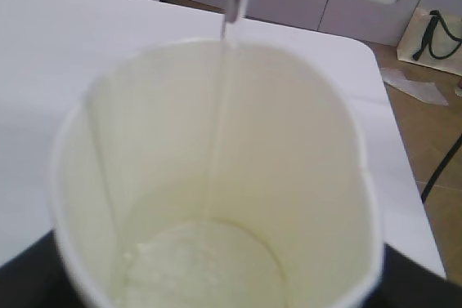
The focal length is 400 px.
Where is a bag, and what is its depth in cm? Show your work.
Position in the image: (430, 43)
Opposite edges: (428, 66), (441, 15)
Size in pixels = √((441 - 428)² + (66 - 15)²) = 53 px
Actual size ≈ 25.2 cm
Depth = focal length · actual size / size in pixels = 400 · 25.2 / 53 = 190.2 cm
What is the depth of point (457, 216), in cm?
125.2
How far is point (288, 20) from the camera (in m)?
2.089
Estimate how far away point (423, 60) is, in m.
2.017
